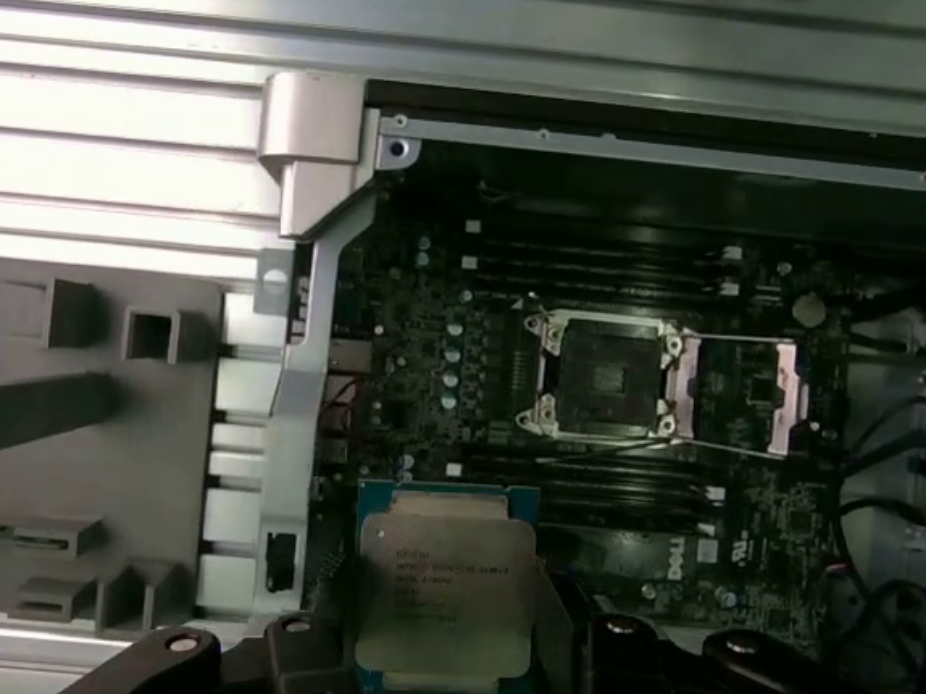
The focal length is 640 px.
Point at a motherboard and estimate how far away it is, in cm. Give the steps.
Pixel: (644, 375)
Opposite edges: (354, 365), (839, 455)
Size in pixels = √((839 − 354)² + (455 − 365)²) = 493 px
Physical size ≈ 28.9 cm
Depth = focal length × physical size ÷ size in pixels = 640 × 28.9 ÷ 493 = 37.5 cm
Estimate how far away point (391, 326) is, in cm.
37.0
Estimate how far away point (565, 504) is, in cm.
36.8
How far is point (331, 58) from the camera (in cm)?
38.9
